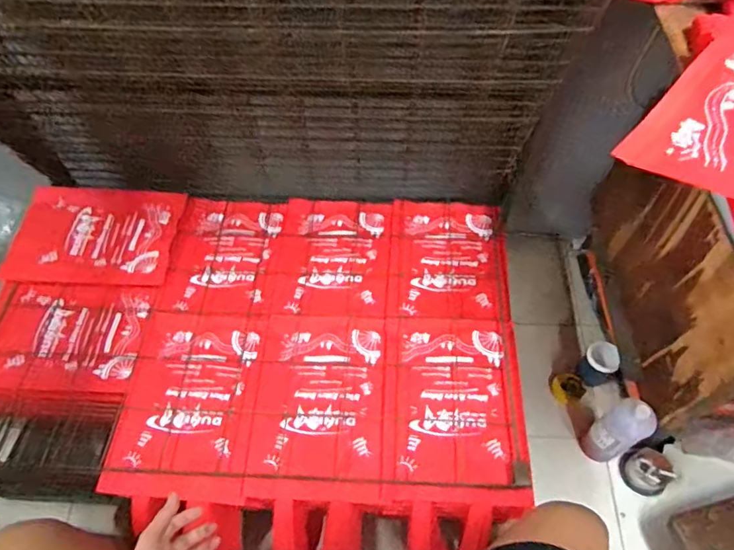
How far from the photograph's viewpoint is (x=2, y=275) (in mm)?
1157

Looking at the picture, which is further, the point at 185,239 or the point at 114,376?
the point at 185,239

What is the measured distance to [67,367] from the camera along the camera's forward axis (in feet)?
3.336

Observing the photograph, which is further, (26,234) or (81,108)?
(26,234)

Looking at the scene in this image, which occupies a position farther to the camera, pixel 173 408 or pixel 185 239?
pixel 185 239

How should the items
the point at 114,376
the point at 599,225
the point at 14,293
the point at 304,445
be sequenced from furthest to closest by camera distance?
the point at 599,225 > the point at 14,293 > the point at 114,376 > the point at 304,445

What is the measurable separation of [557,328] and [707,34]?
2.884ft

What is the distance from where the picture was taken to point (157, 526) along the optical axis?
57.5 cm

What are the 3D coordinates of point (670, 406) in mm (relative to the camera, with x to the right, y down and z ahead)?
(596, 261, 984)

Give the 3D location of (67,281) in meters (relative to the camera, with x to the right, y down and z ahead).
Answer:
(-0.667, 0.017, 1.131)

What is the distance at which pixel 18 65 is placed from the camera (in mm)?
919

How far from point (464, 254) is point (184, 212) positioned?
660mm

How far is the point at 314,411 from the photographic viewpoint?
932 millimetres

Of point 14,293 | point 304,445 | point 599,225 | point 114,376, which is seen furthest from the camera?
point 599,225

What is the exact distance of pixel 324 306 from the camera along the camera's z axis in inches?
42.11

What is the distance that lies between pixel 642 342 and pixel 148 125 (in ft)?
3.878

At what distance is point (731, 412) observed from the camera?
3.673 ft

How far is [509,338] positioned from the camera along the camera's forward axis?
0.997 meters

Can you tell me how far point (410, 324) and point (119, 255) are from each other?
0.674 meters

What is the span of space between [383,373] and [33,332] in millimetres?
751

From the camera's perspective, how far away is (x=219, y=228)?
3.927 ft

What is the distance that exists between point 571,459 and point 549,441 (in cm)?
6.2

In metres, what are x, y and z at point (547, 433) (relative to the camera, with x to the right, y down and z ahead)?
(0.445, 0.396, 1.228)
